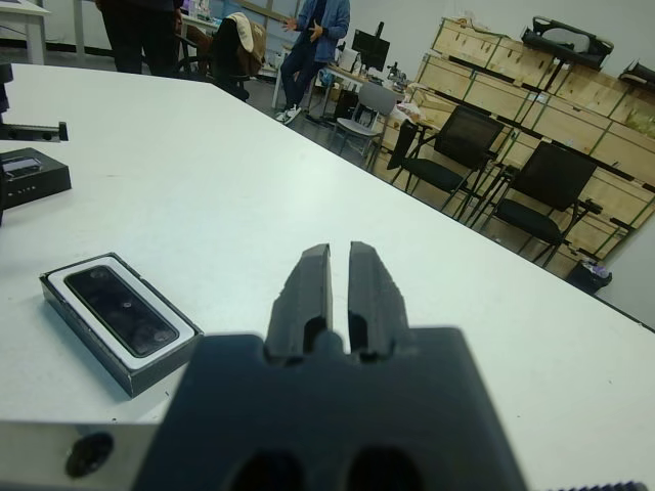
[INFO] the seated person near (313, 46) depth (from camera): 3.0 m.
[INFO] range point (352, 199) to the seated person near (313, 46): 3.2 m.
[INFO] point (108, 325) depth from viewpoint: 0.2 m.
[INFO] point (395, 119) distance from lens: 2.7 m.
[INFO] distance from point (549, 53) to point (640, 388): 2.9 m.
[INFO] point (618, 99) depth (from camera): 2.1 m.
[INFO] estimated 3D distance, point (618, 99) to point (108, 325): 3.1 m.
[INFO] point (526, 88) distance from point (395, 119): 1.1 m.
